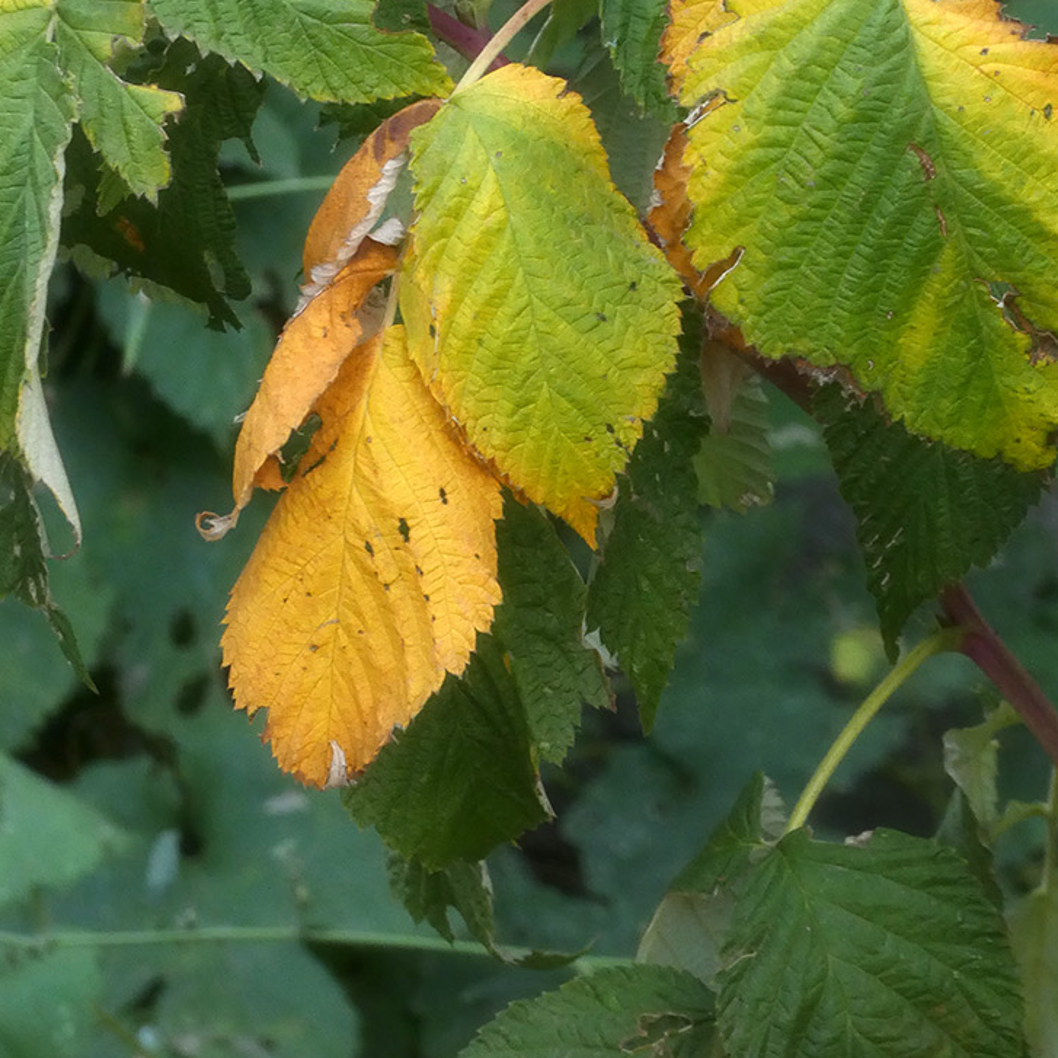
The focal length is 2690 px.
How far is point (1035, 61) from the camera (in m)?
0.335
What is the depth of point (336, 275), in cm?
34.9
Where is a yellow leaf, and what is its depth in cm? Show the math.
Position in the image: (363, 571)
Endpoints: (306, 783), (400, 331)
Size in the image = sqrt((400 - 306)**2 + (783 - 331)**2) = 462 px
True size ~ 6.0 cm
Distance from the camera = focal length * true size / size in the image = 2690 * 6.0 / 462 = 34.9 cm
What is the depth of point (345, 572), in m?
0.350
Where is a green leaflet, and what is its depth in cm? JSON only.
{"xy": [905, 192], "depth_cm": 33.4}
